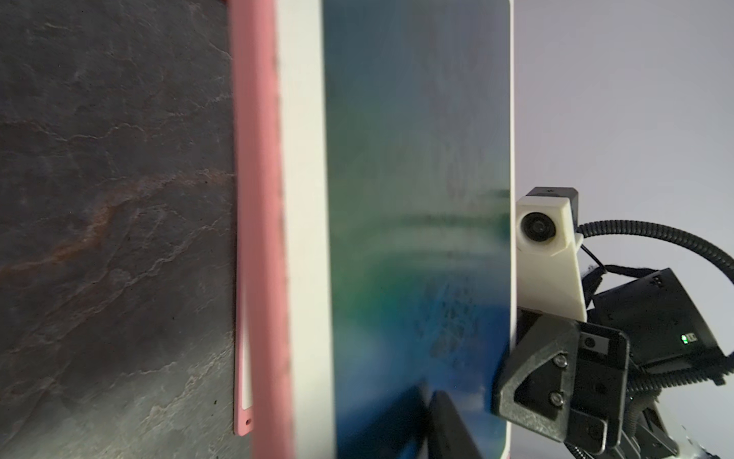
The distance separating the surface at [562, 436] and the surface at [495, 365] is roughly 6.9 cm.
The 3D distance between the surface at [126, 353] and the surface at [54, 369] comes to 2.9 cm.
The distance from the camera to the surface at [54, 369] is 14.5 cm.
